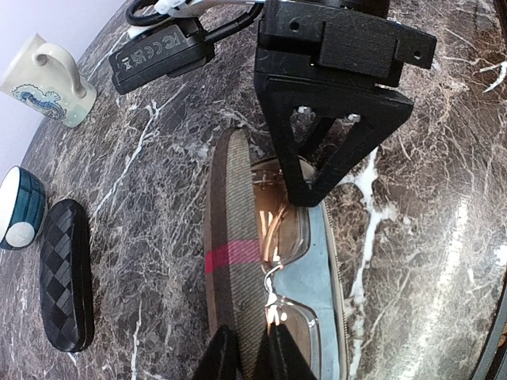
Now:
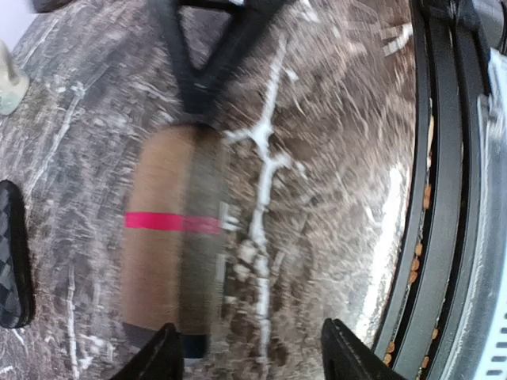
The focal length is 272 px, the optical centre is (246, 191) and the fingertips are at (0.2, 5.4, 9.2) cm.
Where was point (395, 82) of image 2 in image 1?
[500, 130]
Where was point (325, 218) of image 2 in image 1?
[428, 278]
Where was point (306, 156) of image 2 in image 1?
[411, 207]
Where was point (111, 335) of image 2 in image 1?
[178, 377]
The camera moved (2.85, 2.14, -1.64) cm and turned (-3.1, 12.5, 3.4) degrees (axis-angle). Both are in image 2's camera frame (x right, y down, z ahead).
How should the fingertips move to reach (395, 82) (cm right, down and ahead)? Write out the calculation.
Same point in image 1: (500, 130)
Lens distortion: too large to triangulate
Depth ≈ 18.7 cm
Right of the camera ≈ 12.1 cm
Down from the camera ≈ -8.8 cm
Offset = (right, down, depth) − fingertips = (12.1, -8.8, 18.7) − (0.2, 5.4, 9.2) = (11.9, -14.2, 9.5) cm
If I closed now, would that point be between the fingertips? no
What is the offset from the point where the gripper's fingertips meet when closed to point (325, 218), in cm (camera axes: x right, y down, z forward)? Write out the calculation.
Same point in image 1: (428, 278)
Lens distortion: too large to triangulate
Depth ≈ 17.1 cm
Right of the camera ≈ 5.1 cm
Down from the camera ≈ 1.8 cm
Offset = (right, down, depth) − fingertips = (5.1, 1.8, 17.1) − (0.2, 5.4, 9.2) = (4.9, -3.6, 7.9) cm
If I closed now, would that point be between the fingertips? no
